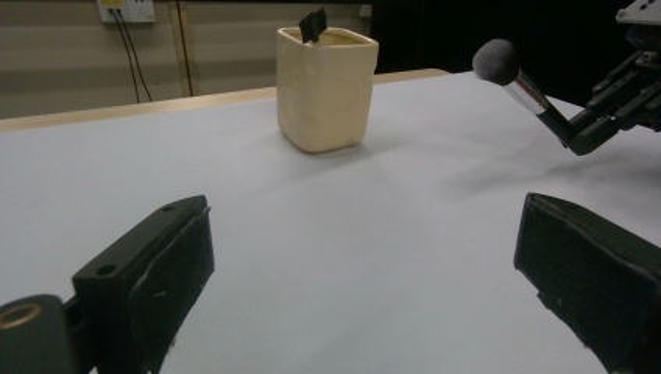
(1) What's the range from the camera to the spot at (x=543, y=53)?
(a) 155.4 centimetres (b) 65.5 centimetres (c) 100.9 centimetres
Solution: c
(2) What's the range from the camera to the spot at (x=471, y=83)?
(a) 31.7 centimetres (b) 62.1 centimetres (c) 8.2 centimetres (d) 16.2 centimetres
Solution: b
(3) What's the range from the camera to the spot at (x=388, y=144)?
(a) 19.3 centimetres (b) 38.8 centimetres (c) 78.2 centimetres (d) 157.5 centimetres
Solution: b
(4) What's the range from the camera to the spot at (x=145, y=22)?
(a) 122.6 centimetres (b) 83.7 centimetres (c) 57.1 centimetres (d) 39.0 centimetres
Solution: a
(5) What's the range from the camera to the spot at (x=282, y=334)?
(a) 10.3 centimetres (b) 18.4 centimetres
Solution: b
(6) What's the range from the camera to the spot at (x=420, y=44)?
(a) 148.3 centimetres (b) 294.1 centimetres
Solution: a
